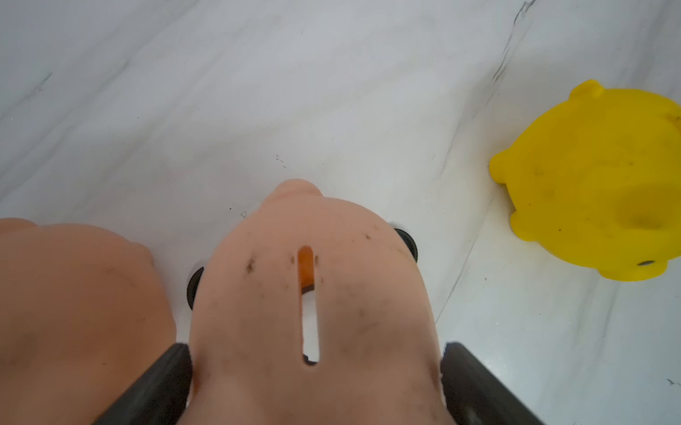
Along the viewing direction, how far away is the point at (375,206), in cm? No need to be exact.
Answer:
That's 24 cm.
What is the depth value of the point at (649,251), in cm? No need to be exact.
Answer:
About 19 cm.
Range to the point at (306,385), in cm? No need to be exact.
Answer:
Looks like 8 cm.
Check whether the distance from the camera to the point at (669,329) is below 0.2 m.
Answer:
No
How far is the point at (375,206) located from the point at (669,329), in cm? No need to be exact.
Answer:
Around 27 cm.
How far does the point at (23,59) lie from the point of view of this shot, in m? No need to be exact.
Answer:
Approximately 0.20 m.
